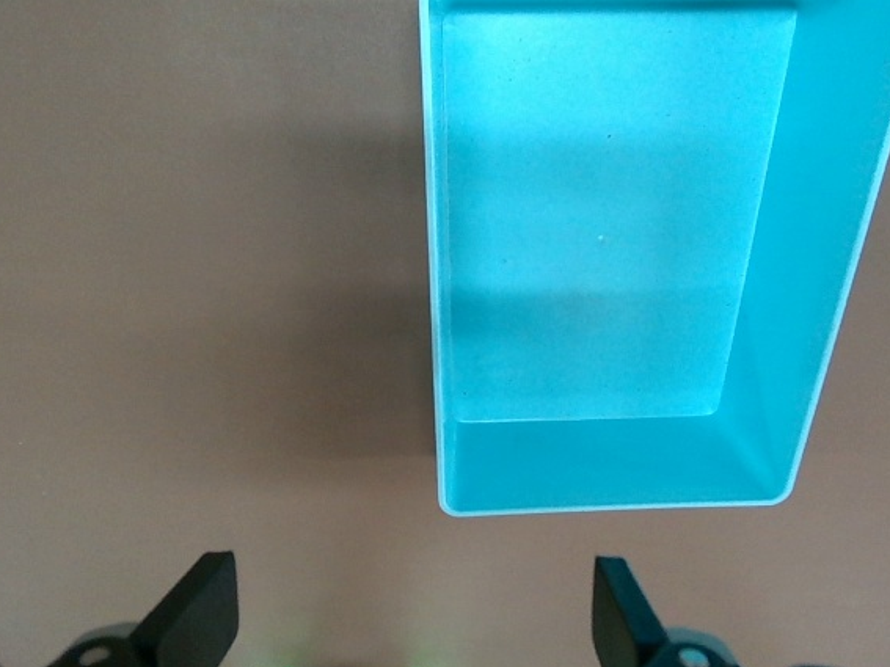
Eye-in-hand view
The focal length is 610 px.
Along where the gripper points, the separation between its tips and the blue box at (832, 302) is 19.7 cm.
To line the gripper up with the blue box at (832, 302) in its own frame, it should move 23.1 cm to the right and 6.6 cm up.
